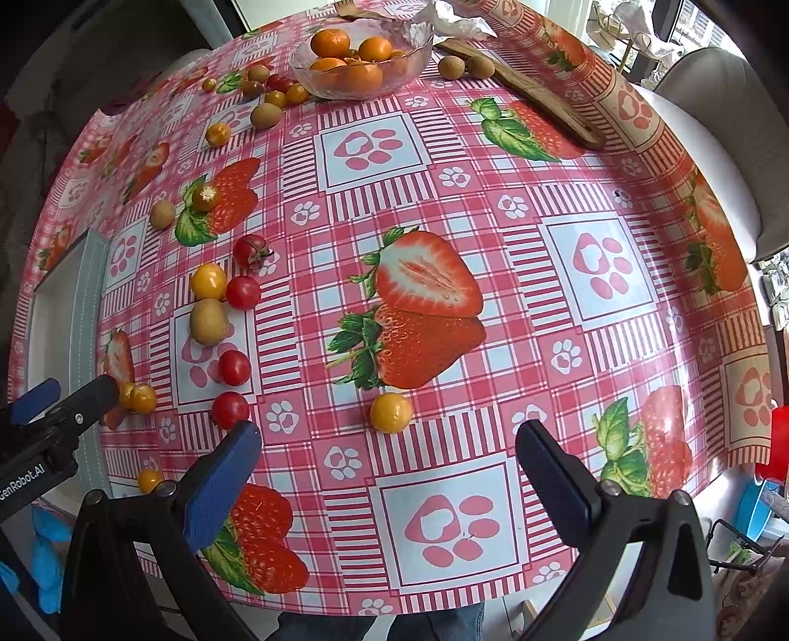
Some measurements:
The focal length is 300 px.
[request] In a photo editor, should I drag the brownish fruit near [267, 114] left or right to bring it horizontally closer to the yellow tomato near [390, 412]?
[reply] Right
[request] Which side of the brownish fruit near [267, 114], left or right, should a spoon go if it must sit between the brownish fruit near [267, 114] and the yellow tomato near [390, 412] in the picture?
[reply] Right
